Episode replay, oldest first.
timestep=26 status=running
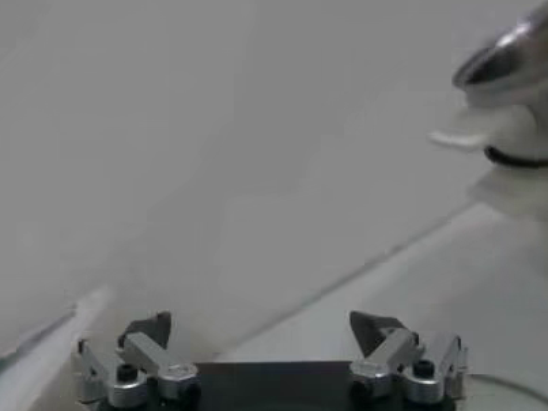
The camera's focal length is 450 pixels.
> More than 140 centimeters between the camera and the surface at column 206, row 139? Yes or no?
no
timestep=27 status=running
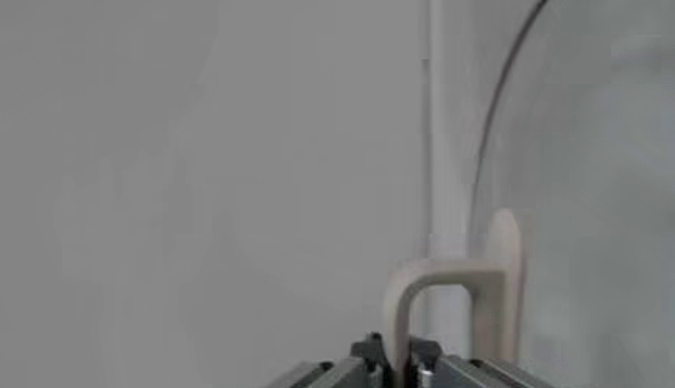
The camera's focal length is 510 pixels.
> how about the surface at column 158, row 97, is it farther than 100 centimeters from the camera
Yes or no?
no
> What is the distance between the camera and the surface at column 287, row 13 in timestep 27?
54.6 centimeters
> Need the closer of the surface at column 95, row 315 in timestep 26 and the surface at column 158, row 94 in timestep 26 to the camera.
the surface at column 95, row 315 in timestep 26
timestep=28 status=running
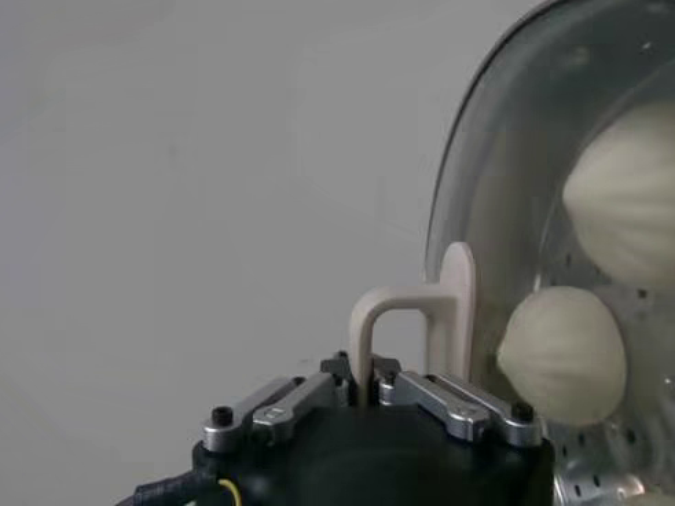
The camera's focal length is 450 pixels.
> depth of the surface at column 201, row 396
48.1 centimeters
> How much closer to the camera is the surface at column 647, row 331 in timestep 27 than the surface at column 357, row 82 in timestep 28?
27.8 centimeters
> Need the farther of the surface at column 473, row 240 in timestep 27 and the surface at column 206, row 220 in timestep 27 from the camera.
the surface at column 206, row 220 in timestep 27
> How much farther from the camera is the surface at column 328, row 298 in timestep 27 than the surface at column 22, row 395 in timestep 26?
22.9 centimeters
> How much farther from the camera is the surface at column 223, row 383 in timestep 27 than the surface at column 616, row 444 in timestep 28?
33.9 centimeters
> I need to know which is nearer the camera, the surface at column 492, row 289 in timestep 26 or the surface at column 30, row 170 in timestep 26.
the surface at column 492, row 289 in timestep 26
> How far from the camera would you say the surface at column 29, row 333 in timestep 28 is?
47.8 centimeters
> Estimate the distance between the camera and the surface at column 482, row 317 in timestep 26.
45.8 centimeters
